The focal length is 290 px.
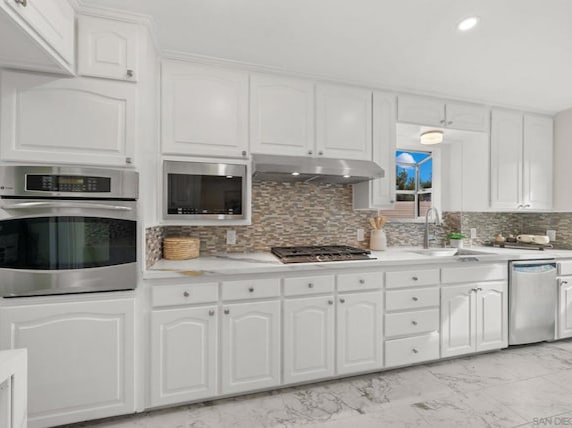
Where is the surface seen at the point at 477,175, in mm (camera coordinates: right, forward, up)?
(1987, 3038, 401)

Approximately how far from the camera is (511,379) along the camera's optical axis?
225 centimetres

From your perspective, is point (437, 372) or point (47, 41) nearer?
point (47, 41)

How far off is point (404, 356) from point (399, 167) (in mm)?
1909

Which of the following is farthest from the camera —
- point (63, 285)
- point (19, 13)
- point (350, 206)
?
point (350, 206)

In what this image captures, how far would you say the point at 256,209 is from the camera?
2.62m

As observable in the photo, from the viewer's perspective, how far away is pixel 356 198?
2820mm

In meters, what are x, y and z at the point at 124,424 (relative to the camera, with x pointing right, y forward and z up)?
(-0.96, 1.76, -1.26)

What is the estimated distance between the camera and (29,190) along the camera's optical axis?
1553 millimetres

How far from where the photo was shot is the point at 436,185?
329cm

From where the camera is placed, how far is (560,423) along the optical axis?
5.79ft

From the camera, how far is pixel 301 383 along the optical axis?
2.11 m

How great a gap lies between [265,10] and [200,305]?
1.80m

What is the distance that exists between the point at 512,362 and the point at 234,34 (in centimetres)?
337

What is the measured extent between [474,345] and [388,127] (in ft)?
6.68

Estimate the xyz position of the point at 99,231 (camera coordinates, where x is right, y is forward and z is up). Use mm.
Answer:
(-1051, 1665, -98)

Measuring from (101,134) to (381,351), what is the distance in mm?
2395

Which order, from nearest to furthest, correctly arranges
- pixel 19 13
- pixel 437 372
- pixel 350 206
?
1. pixel 19 13
2. pixel 437 372
3. pixel 350 206

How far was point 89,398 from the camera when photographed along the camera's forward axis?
167cm

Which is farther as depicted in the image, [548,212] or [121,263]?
[548,212]

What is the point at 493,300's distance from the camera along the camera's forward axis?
259 cm

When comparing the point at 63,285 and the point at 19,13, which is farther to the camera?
the point at 63,285

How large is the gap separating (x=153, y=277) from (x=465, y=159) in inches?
126
